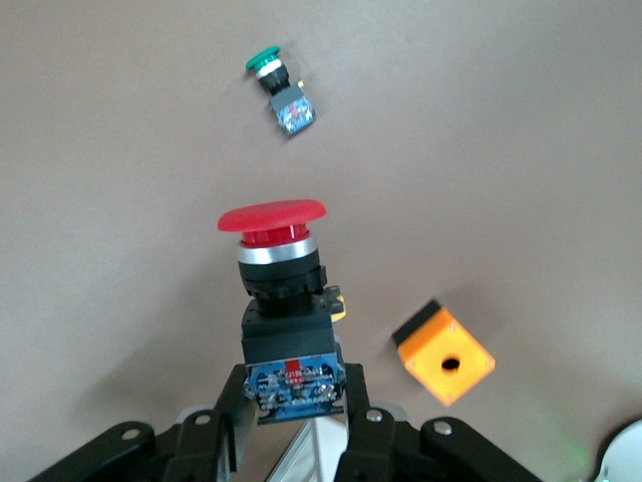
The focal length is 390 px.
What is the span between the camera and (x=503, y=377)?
0.506 meters

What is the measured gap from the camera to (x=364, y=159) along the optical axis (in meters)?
0.418

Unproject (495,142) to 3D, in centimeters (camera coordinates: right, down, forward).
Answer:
(18.8, -11.0, 42.2)

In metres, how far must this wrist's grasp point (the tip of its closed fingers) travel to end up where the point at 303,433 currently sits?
0.377

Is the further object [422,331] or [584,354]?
[584,354]

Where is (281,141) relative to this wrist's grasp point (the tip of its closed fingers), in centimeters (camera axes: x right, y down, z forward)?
(-3.3, -16.6, 24.3)

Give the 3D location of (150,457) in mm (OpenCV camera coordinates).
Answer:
(-48, 59, 106)

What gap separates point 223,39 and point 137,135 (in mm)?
129

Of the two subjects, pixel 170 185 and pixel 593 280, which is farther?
pixel 593 280

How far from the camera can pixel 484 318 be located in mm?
480

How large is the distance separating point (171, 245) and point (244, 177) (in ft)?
0.369

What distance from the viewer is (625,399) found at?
53.0cm

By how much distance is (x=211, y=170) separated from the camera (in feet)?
1.347

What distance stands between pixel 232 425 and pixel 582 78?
47.9cm

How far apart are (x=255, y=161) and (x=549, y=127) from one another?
322mm

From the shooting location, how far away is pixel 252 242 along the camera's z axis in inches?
5.48

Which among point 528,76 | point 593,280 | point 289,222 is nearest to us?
point 289,222

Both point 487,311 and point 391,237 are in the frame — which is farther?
point 487,311

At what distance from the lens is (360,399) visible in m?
0.129

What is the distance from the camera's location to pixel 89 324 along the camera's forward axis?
448 mm

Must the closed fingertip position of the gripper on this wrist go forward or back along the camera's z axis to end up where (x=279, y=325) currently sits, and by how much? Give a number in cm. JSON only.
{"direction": "back", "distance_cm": 2.6}

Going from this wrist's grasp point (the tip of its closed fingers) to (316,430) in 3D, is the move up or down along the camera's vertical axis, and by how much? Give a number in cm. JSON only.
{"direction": "down", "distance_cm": 16.6}

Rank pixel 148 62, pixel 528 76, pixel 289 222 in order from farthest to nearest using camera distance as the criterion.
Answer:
pixel 528 76
pixel 148 62
pixel 289 222

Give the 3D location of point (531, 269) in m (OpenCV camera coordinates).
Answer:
(0.251, 0.033, 0.467)

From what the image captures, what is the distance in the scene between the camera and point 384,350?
1.583ft

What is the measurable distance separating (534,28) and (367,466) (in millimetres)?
457

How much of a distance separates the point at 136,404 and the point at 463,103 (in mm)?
521
